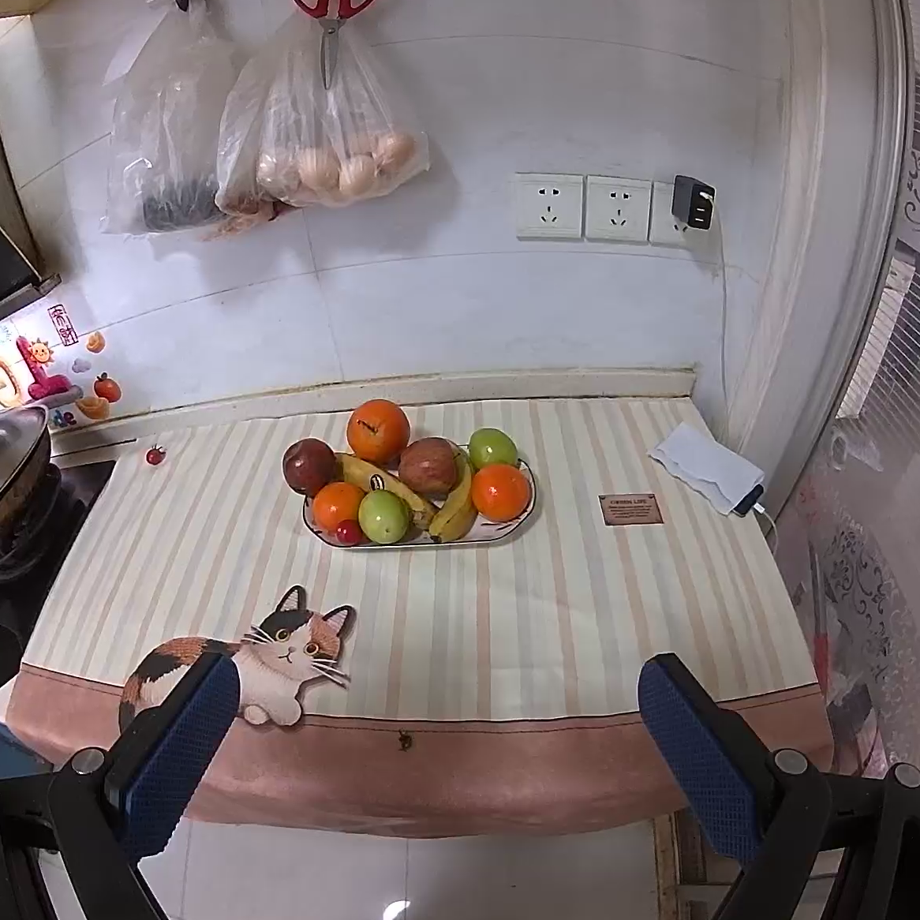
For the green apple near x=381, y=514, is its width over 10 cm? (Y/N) N
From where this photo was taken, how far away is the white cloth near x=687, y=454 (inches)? 23.3 in
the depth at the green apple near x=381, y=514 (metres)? 0.510 m
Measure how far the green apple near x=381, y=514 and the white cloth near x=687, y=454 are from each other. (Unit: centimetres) 40.9 cm
